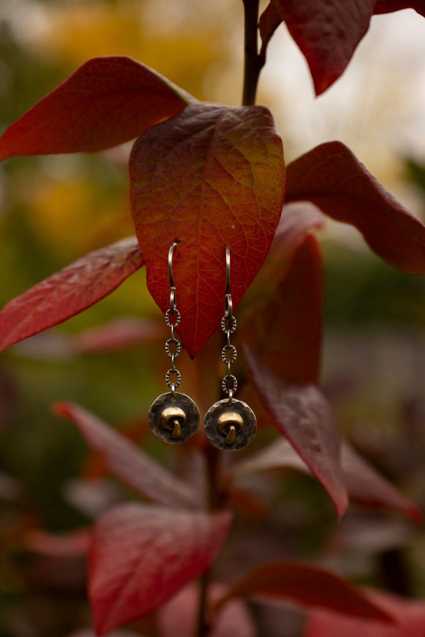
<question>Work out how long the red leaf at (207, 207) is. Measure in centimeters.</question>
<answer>about 5.7 cm</answer>
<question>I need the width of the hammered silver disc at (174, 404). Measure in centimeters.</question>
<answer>about 1.3 cm</answer>
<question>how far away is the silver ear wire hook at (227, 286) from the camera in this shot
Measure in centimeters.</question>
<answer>about 22.4 cm</answer>
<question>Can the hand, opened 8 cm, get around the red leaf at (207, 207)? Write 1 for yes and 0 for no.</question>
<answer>1</answer>
